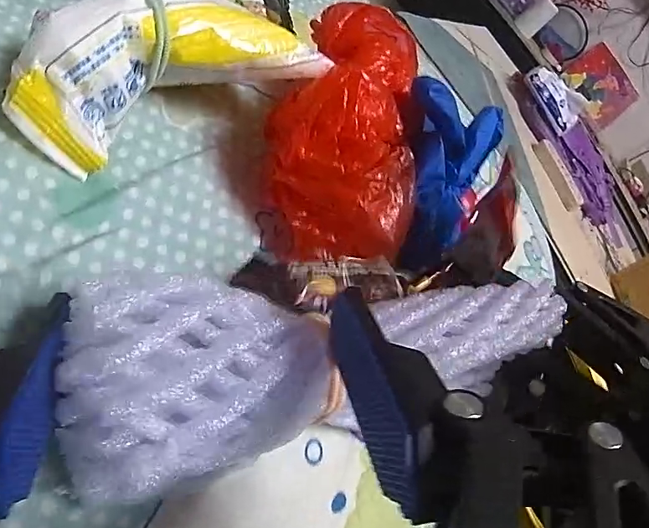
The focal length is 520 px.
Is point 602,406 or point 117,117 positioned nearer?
point 117,117

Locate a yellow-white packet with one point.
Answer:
[151,60]

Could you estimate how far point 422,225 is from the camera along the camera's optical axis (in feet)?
0.65

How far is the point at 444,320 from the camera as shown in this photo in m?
0.17

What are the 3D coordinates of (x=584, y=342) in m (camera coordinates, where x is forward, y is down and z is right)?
(0.225, 0.041, 0.127)

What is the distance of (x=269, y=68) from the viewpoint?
163 millimetres

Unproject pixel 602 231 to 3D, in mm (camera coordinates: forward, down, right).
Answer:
(1169, -51, 711)

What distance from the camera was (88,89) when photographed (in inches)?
5.00

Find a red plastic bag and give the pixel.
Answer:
(339, 144)

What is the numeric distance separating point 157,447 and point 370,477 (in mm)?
87

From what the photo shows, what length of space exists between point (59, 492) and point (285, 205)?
11.0 cm

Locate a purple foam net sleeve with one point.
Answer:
(176, 387)

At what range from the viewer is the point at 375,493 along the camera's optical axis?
0.16 meters

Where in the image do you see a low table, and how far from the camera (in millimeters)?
(587,252), 991 millimeters

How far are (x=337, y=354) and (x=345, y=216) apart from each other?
0.05 meters

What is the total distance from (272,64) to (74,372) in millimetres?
118

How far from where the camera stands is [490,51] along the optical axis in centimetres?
124.2

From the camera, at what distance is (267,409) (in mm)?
115

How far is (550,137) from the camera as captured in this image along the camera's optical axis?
1102 millimetres

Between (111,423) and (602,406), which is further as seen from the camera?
(602,406)
